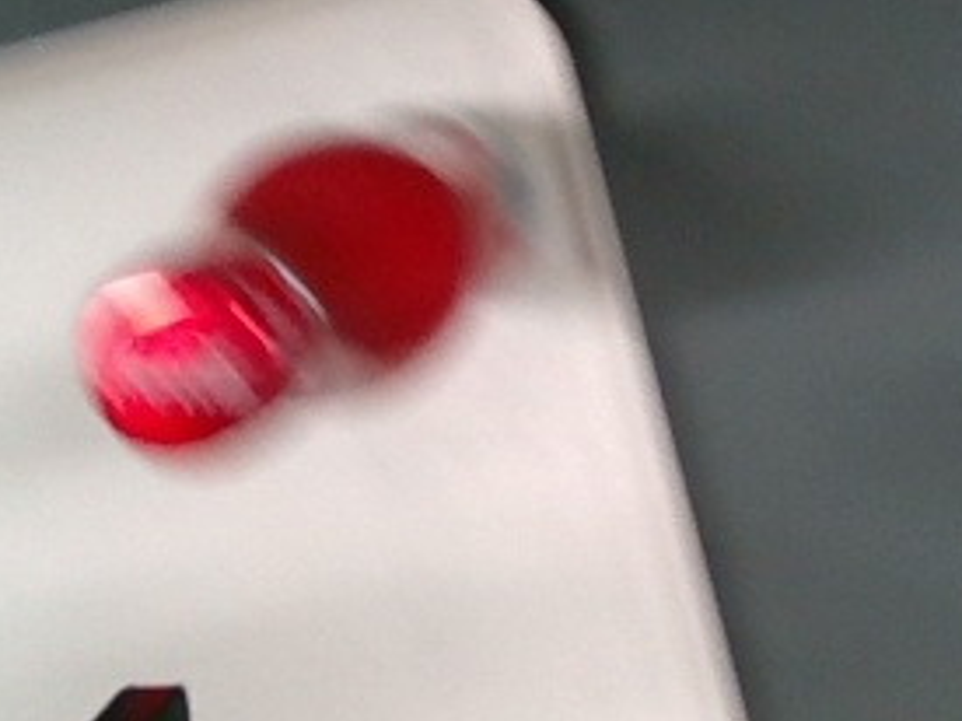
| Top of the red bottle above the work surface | 13 cm |
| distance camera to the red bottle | 24 cm |
